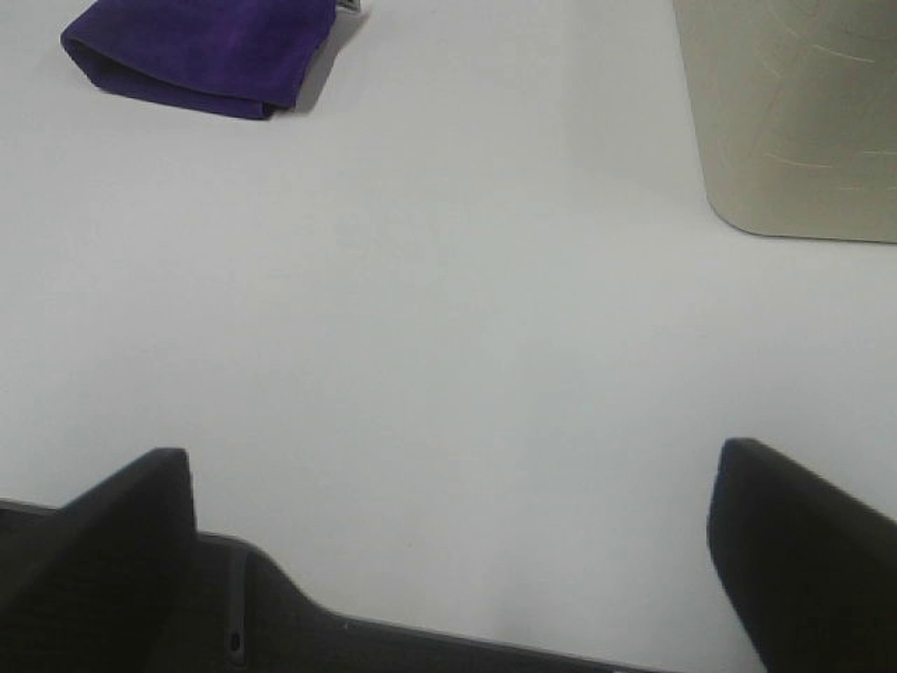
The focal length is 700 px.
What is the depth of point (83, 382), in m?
0.392
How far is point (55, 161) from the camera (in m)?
0.483
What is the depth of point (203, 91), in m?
0.497
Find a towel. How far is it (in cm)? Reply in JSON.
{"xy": [202, 51], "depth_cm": 50.6}
